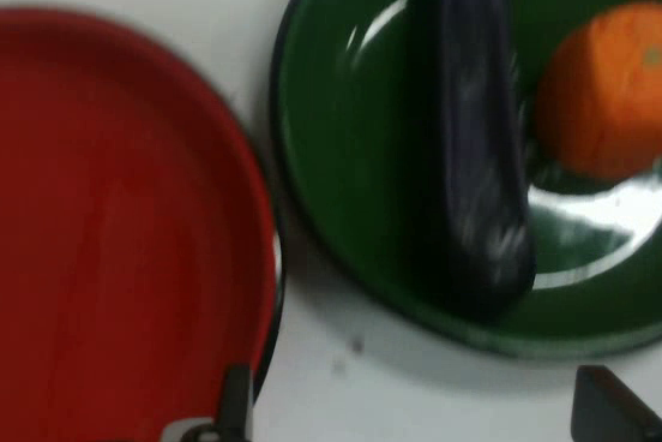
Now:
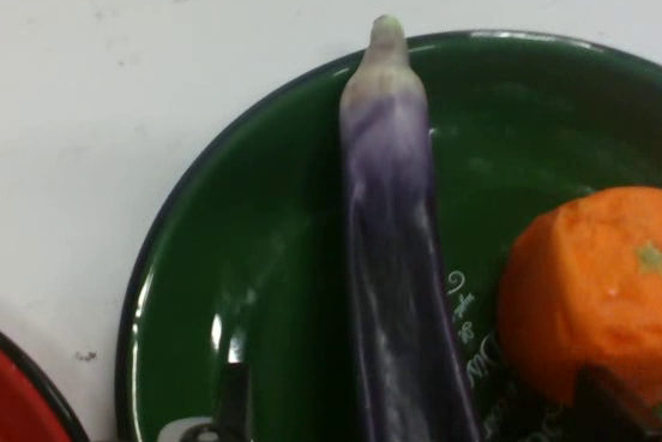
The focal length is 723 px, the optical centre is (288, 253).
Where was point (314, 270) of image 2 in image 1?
[401, 39]
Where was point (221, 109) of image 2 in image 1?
out of view
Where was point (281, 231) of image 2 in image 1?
[380, 6]
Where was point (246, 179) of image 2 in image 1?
out of view
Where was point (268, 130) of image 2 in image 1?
out of view
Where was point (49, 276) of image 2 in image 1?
[197, 30]
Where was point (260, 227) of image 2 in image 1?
[366, 1]
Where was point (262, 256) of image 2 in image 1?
[364, 24]
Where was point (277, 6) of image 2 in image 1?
out of view
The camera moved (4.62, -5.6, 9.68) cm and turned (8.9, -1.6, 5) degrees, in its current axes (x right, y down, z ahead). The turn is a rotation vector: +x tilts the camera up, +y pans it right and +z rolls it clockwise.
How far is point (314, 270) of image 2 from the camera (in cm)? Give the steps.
In image 1: (401, 39)
Lens distortion: small
Without the rotation = (401, 39) rotated by (-8.9, 1.6, -5) degrees = (404, 146)
Disparity in y = 146 − 270 = -124 px
Pixels from centre = 146 − 253 = -107 px
Depth = (focal length × move down − pixels from centre × move ahead) / disparity = (723 × (-5.6) − (-107) × 9.68) / (-124) = (-4048.8 − (-1035.76)) / (-124) = -3013.04 / (-124) = 24.3 cm
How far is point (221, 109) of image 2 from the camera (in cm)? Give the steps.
In image 1: out of view, so can't triangulate
Estimated depth ≈ 28.3 cm
